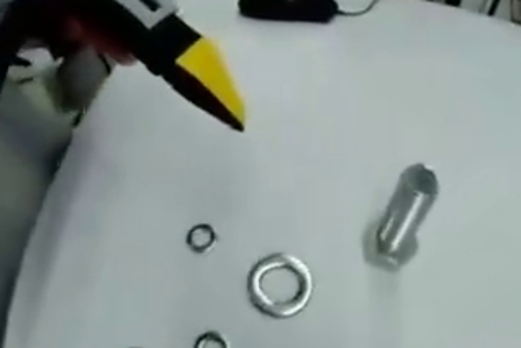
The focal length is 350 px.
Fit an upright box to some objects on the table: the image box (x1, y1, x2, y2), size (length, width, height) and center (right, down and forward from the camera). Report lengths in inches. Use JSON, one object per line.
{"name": "silver metal bolt", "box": [367, 164, 439, 268], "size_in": [0.9, 0.9, 2.6], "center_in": [2.8, 1.0, 6.4]}

